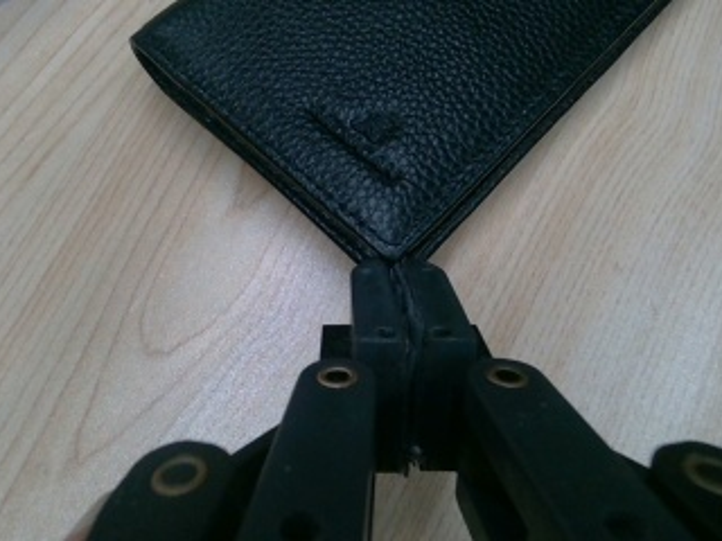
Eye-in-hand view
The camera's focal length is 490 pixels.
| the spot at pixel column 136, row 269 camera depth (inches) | 4.8 |
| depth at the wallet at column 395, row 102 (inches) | 4.7 |
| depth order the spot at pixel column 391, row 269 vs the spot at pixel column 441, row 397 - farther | spot at pixel column 391, row 269 |
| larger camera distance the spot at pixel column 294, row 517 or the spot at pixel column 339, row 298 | spot at pixel column 339, row 298 |
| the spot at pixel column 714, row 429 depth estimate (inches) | 4.4 |
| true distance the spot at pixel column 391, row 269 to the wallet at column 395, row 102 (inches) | 1.7 |
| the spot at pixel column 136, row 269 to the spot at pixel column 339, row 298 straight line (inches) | 2.0 |
